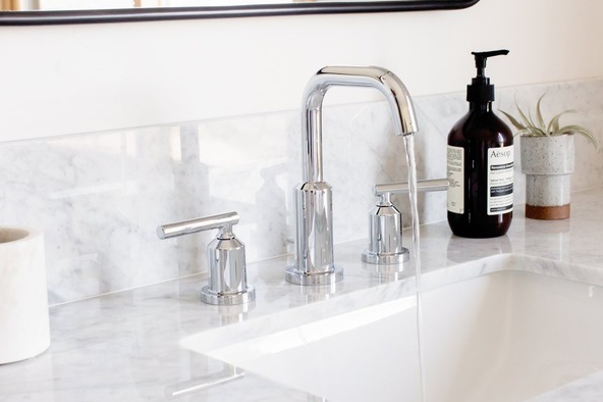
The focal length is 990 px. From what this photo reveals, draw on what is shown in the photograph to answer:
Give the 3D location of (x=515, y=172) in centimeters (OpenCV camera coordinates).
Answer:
(33, -4, 151)

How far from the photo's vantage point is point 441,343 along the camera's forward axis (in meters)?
1.17

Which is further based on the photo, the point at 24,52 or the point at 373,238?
the point at 373,238

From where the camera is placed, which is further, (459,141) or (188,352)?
(459,141)

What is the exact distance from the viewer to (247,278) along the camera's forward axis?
1.12m

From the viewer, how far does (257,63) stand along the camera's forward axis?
3.93ft

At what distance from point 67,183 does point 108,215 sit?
6 cm

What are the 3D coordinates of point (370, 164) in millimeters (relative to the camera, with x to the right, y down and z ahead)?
(91, -48, 1312)

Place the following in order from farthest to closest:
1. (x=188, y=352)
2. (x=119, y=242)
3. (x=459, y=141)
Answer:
(x=459, y=141), (x=119, y=242), (x=188, y=352)

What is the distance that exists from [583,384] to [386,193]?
0.45 meters

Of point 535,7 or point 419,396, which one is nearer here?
point 419,396

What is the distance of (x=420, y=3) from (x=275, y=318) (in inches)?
21.0

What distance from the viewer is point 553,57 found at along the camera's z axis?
5.13 ft

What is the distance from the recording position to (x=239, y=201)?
3.90ft

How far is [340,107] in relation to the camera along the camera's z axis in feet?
4.17

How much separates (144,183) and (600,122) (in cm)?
86

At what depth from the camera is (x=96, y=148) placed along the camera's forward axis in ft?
3.48

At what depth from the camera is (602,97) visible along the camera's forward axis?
163 centimetres

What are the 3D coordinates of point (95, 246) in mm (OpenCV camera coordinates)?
(-223, 49, 1076)

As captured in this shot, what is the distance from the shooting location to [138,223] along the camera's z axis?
3.62ft

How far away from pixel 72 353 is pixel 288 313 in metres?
0.23

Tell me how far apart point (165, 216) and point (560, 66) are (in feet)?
2.50

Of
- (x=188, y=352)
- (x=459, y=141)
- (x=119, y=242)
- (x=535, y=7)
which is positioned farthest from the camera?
(x=535, y=7)
